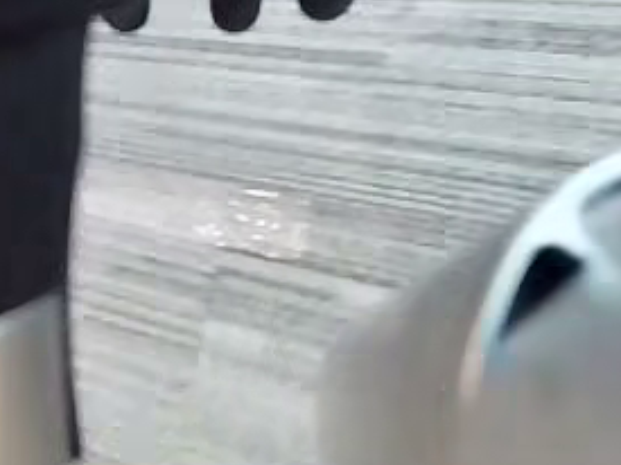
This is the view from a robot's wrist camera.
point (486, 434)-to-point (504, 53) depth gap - 324 mm
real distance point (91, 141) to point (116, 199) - 61 mm
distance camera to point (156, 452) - 548 mm
